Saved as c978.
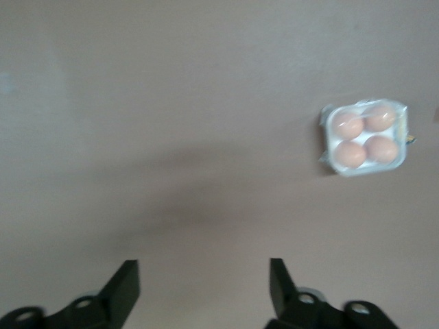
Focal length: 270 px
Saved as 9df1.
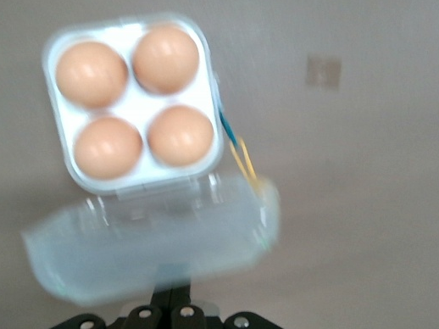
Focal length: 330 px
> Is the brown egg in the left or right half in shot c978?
right
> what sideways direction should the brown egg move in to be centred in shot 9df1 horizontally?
right
